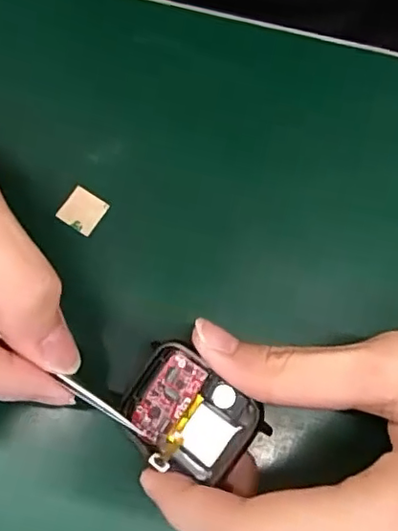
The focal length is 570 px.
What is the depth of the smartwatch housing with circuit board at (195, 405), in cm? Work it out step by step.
Edge pixels: (136, 381), (238, 462)
Actual span ≈ 4.3 cm
Span in pixels = √((238 − 136)² + (462 − 381)²) = 130 px
Depth = focal length × actual span ÷ span in pixels = 570 × 4.3 ÷ 130 = 18.9 cm
